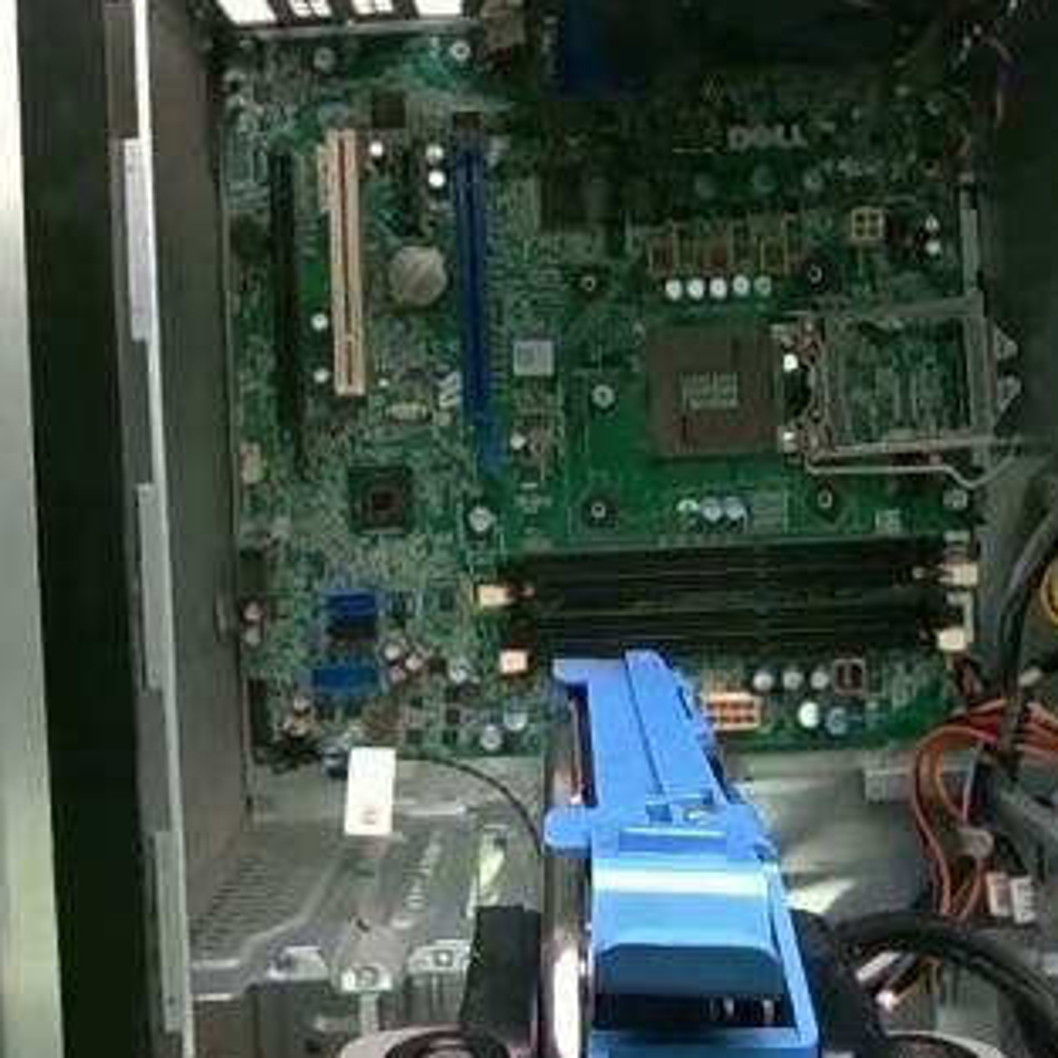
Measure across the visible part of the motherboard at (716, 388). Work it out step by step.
Actual span ≈ 24.2 cm
Edges: (242, 404), (995, 380)
Apparent span = √((995 − 242)² + (404 − 380)²) = 753 px
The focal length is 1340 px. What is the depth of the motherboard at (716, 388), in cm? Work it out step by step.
Depth = focal length × actual span ÷ apparent span = 1340 × 24.2 ÷ 753 = 43.1 cm
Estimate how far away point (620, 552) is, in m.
0.436
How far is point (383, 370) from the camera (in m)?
0.442
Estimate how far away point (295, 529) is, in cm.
44.1
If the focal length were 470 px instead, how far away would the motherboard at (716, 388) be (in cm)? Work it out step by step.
Depth = focal length × actual span ÷ apparent span = 470 × 24.2 ÷ 753 = 15.1 cm
